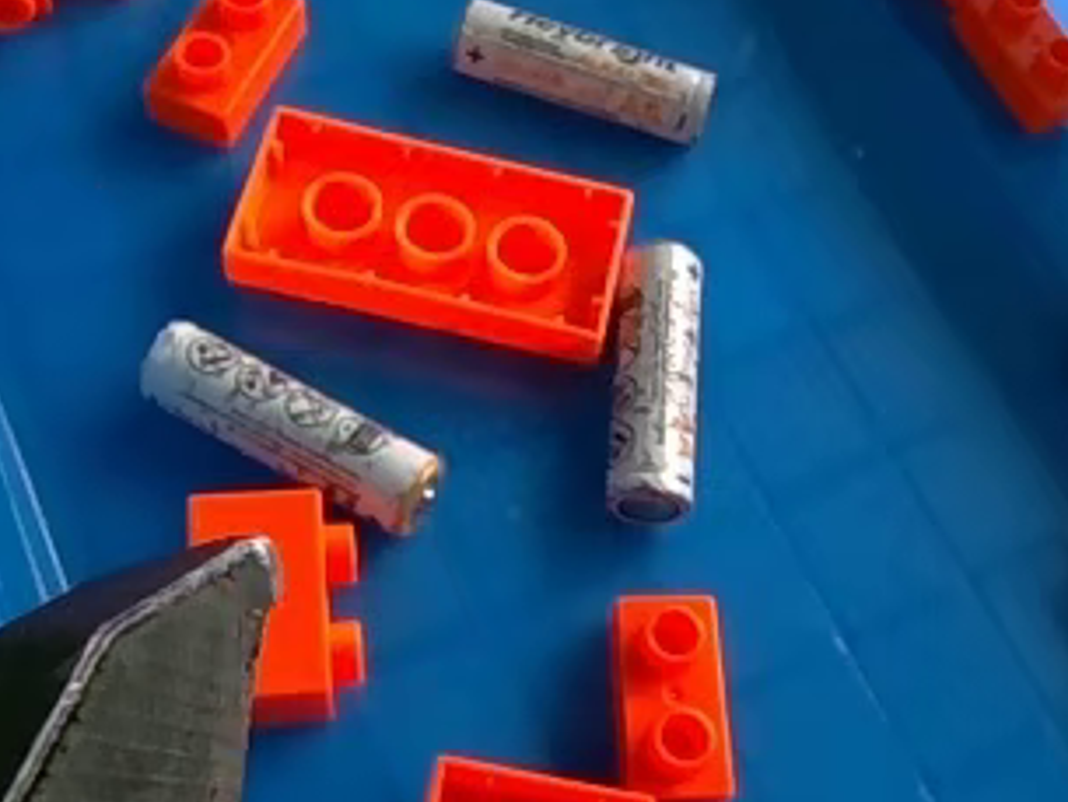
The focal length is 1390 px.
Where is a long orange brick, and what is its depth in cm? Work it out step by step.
Pixel: (421, 232)
Edges: (242, 192), (617, 281)
Apparent span = √((617 − 242)² + (281 − 192)²) = 385 px
Real span ≈ 5.7 cm
Distance = focal length × real span / apparent span = 1390 × 5.7 / 385 = 20.6 cm
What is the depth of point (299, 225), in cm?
21.0
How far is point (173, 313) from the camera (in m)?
0.207
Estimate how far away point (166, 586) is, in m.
0.084
